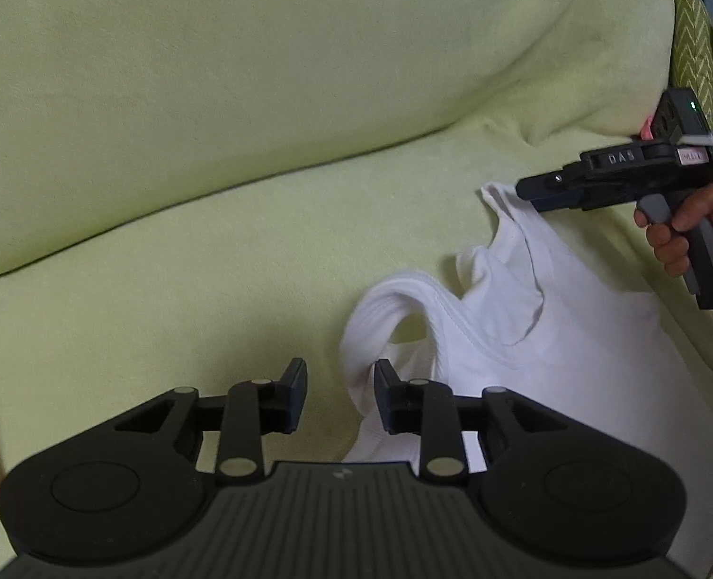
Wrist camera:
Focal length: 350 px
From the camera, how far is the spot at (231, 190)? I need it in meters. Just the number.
0.275
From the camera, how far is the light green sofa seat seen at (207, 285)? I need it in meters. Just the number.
0.217
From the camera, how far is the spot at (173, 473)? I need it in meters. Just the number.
0.051
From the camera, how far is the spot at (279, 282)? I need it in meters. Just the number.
0.226
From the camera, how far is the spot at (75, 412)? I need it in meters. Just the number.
0.149
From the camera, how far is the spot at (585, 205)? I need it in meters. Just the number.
0.273
